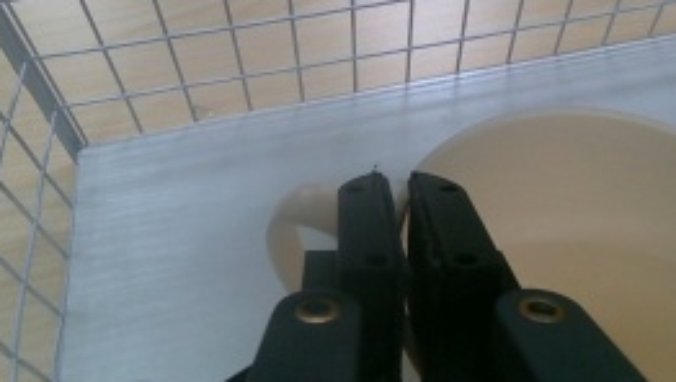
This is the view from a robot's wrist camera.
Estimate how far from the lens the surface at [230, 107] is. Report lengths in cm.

The depth is 27.3 centimeters.

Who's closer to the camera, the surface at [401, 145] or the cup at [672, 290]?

the cup at [672, 290]

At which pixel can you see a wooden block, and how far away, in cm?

No wooden block in view, so I can't say.

